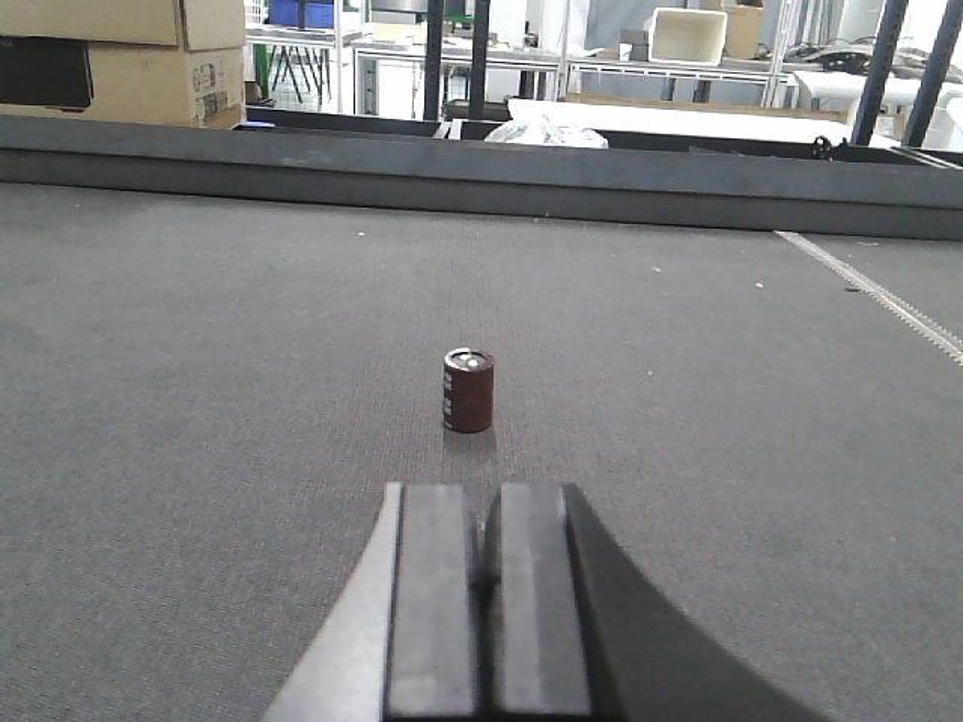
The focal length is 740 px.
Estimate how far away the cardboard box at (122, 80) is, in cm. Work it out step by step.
True size: about 8.4 cm
Endpoints: (121, 121), (124, 46)
Size in pixels = sqrt((124 - 121)^2 + (121 - 46)^2) = 75 px
Depth = focal length * true size / size in pixels = 740 * 8.4 / 75 = 82.9 cm
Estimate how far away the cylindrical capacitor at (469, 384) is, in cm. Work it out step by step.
True size: about 4.8 cm
Endpoints: (469, 349), (469, 432)
Size in pixels = 432 - 349 = 83 px
Depth = focal length * true size / size in pixels = 740 * 4.8 / 83 = 42.8 cm
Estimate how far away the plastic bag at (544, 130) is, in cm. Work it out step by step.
True size: about 22.0 cm
Endpoints: (497, 128), (600, 134)
Size in pixels = sqrt((600 - 497)^2 + (134 - 128)^2) = 103 px
Depth = focal length * true size / size in pixels = 740 * 22.0 / 103 = 158.1 cm
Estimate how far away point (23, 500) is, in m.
0.355
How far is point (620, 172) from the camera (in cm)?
85.9
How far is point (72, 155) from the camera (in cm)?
85.7
